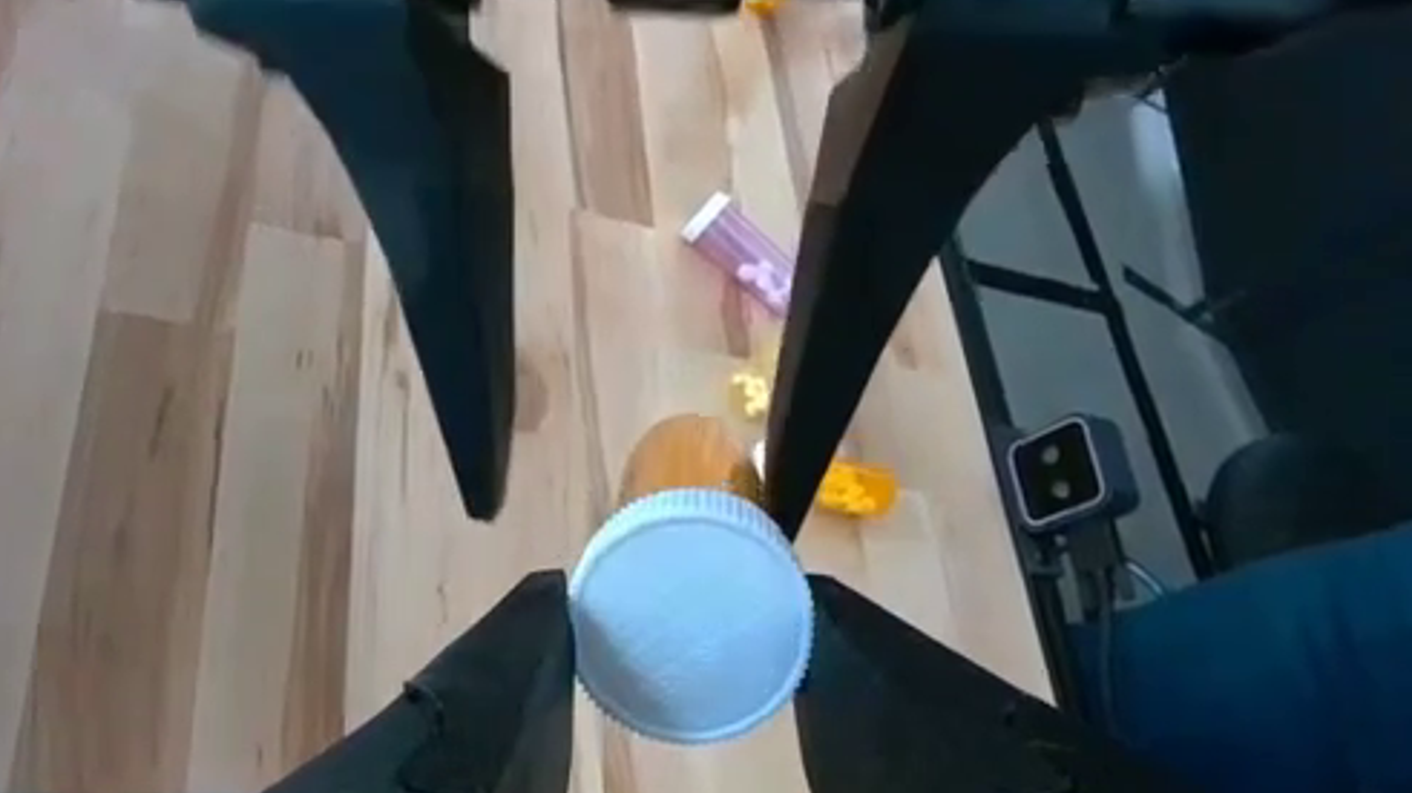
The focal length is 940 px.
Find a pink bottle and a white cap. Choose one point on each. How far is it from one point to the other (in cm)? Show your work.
Pink bottle: pixel (726, 237), depth: about 44.0 cm
White cap: pixel (685, 584), depth: about 9.8 cm
Gap in the image plane: about 12.6 cm
Depth gap = 44.0 - 9.8 = 34.2 cm
Total distance = sqrt(gap in the image plane^2 + depth gap^2) = sqrt(12.6^2 + 34.2^2) = 36.4 cm
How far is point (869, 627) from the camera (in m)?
0.09
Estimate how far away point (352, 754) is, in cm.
6.4
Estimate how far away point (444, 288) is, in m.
0.12
